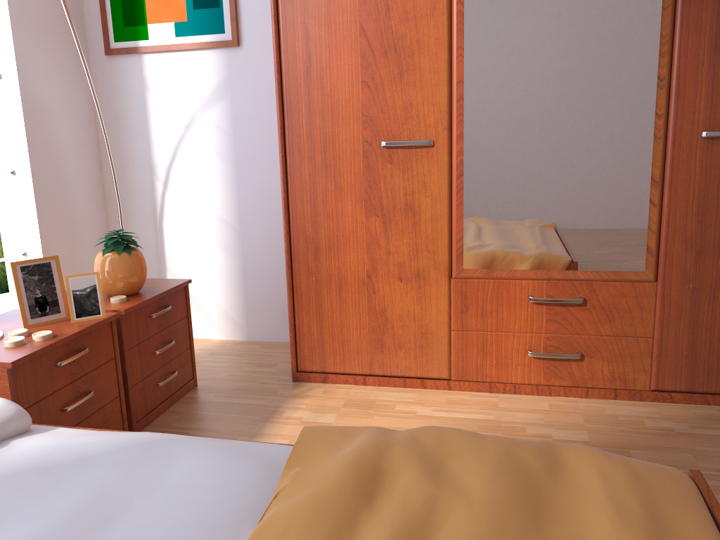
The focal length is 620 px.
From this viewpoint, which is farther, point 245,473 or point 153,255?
point 153,255

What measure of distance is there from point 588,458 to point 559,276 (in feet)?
3.51

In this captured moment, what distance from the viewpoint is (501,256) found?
2.17m

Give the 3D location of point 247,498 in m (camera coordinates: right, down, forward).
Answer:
(-0.20, 0.40, 1.10)

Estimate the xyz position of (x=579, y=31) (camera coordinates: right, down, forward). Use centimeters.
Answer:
(69, -75, 197)

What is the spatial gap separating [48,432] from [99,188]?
5.92ft

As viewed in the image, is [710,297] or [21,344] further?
[710,297]

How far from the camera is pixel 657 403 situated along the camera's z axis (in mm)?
2151

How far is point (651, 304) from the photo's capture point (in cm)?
210

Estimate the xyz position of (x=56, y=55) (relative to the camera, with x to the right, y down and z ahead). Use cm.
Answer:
(-129, -91, 264)

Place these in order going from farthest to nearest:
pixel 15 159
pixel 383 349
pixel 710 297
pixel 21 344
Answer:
pixel 15 159, pixel 383 349, pixel 710 297, pixel 21 344

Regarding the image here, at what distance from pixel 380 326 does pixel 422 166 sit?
607 millimetres

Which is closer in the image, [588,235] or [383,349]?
[588,235]

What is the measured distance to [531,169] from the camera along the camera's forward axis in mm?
2085

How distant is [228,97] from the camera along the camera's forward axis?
108 inches

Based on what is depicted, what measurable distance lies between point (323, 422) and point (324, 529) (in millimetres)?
1155

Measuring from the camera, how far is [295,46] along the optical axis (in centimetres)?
218

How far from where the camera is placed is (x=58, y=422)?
1.68m

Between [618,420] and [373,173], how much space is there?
116cm

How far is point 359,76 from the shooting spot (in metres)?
2.15

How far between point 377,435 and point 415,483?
18 cm

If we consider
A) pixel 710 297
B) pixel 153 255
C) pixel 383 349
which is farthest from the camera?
pixel 153 255

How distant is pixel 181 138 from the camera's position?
112 inches
